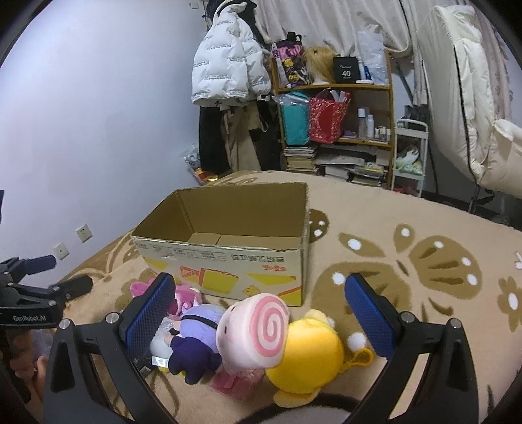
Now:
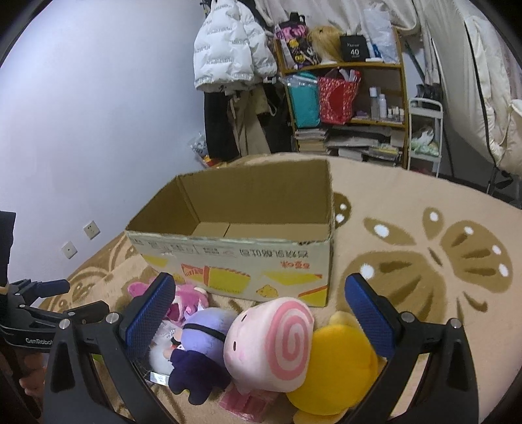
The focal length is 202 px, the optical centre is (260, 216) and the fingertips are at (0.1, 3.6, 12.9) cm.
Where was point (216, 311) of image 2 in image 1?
[209, 306]
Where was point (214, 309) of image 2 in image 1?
[208, 305]
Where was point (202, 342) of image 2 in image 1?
[197, 330]
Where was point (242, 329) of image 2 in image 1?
[231, 317]
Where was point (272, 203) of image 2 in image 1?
[258, 218]
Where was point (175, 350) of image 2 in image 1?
[174, 337]
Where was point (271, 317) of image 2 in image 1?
[254, 307]
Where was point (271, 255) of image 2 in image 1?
[256, 260]
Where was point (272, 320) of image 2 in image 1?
[255, 309]
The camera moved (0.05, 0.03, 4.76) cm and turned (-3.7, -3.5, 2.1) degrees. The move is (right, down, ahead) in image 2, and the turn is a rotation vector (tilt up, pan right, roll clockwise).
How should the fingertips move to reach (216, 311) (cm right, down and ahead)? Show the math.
Same point in image 1: (209, 306)
Lens distortion: significant, but it mostly cancels in the depth
Without the rotation = (209, 306) rotated by (3.7, 3.5, -2.1) degrees = (226, 291)
Shift in y = 291 - 311 = -20 px
Pixels from centre = 291 - 216 = 75 px
Depth = (focal length × move down - pixels from centre × move ahead) / shift = (202 × 0.03 - 75 × 4.76) / (-20) = (6.06 - 357) / (-20) = -350.94 / (-20) = 17.5 cm
Right of the camera ≈ -4.2 cm
Down from the camera ≈ 9.1 cm
From the fingertips = (right, down, depth) - fingertips = (-4.2, 9.1, 17.5) - (0.1, 3.6, 12.9) = (-4.3, 5.5, 4.6) cm
Between the fingers? no
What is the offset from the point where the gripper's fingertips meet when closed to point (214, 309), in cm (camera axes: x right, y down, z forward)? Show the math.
Same point in image 1: (208, 305)
Lens distortion: too large to triangulate
Depth ≈ 18.6 cm
Right of the camera ≈ -4.6 cm
Down from the camera ≈ 9.5 cm
From the fingertips = (right, down, depth) - fingertips = (-4.6, 9.5, 18.6) - (0.1, 3.6, 12.9) = (-4.7, 5.9, 5.7) cm
Between the fingers? no
